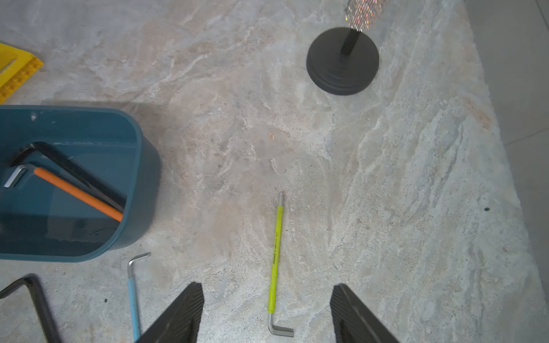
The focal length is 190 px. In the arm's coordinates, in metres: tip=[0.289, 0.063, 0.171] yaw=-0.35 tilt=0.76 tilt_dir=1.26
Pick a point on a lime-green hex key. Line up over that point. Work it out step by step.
Lime-green hex key: at (281, 331)
Where the gripper would land: (272, 262)
Gap right in the picture ≈ 0.011 m
Gap up in the picture ≈ -0.074 m
Picture right, in the arm's axes = (cos(yaw), sin(yaw)) = (cos(-0.35), sin(-0.35)) = (0.939, -0.343)
Picture up, in the arm's axes = (-sin(yaw), cos(yaw)) = (0.343, 0.939)
Move = gap right · picture right + gap up · picture up = 0.011 · (0.939, -0.343) + (-0.074) · (0.343, 0.939) = (-0.015, -0.073) m
Target = tip + move = (0.289, 0.063) + (-0.015, -0.073) = (0.274, -0.010) m
Distance to move = √((-0.015)² + (-0.073)²) = 0.075 m
Lined up before moving (within 0.02 m)? 0.075 ≥ 0.02, so no
